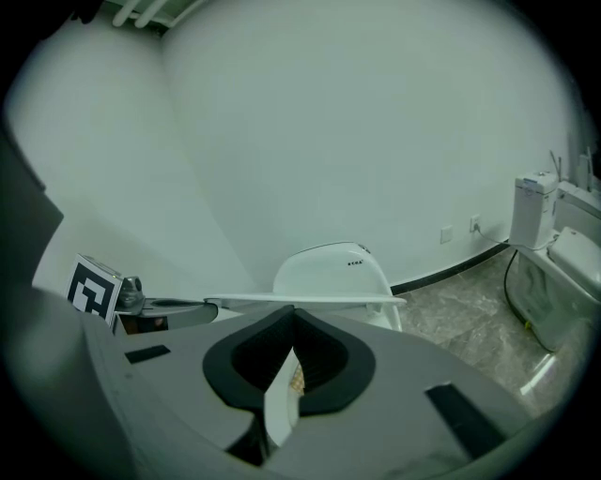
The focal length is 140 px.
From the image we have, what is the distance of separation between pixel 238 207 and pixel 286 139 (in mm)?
429

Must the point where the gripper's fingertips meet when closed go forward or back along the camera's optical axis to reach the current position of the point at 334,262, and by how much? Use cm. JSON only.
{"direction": "forward", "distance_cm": 32.1}

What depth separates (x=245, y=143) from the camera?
58.7cm

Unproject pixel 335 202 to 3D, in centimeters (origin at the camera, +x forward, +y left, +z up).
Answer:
(63.0, -17.1, 16.7)

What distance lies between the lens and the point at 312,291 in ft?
1.499

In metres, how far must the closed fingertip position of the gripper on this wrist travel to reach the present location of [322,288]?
0.369

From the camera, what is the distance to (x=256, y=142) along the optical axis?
0.576m

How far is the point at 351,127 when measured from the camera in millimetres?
484

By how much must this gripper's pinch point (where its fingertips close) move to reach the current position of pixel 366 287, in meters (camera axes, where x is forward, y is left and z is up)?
(0.290, -0.215, -0.098)

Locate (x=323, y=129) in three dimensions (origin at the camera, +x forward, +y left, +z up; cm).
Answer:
(51.0, -10.6, 46.0)

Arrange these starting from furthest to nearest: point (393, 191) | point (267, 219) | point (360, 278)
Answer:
point (267, 219) → point (393, 191) → point (360, 278)

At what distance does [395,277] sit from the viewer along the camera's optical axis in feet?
2.391

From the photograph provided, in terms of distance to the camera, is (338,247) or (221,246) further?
(221,246)

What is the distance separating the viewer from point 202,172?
0.686 meters

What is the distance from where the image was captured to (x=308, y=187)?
0.628 metres

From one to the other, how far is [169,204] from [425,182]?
1.207m

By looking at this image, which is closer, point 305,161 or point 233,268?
point 305,161

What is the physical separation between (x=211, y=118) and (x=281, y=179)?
1.732 feet

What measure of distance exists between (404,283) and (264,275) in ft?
2.915

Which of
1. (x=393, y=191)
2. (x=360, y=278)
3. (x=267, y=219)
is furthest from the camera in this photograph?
(x=267, y=219)

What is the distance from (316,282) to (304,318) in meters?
0.380

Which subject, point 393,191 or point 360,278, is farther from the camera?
point 393,191

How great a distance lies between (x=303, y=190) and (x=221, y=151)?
1.606 feet

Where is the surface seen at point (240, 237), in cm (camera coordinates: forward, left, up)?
(81.4, 34.6, 0.2)

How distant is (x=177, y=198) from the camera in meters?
0.569

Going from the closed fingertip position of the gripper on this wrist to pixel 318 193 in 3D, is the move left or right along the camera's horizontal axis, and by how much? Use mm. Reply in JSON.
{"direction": "right", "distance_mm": 100}

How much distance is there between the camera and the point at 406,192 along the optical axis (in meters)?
0.541
